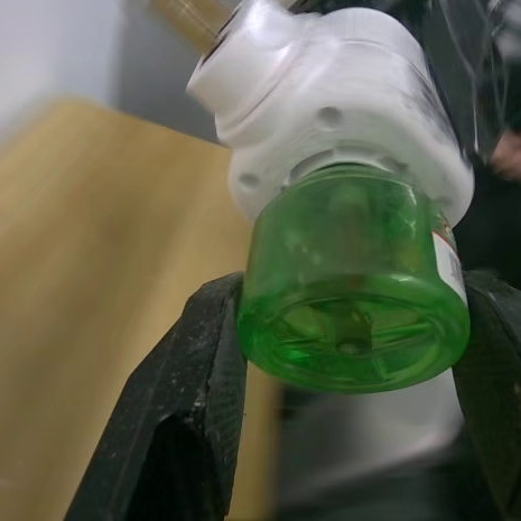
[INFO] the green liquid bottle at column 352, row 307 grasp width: 1.5 in
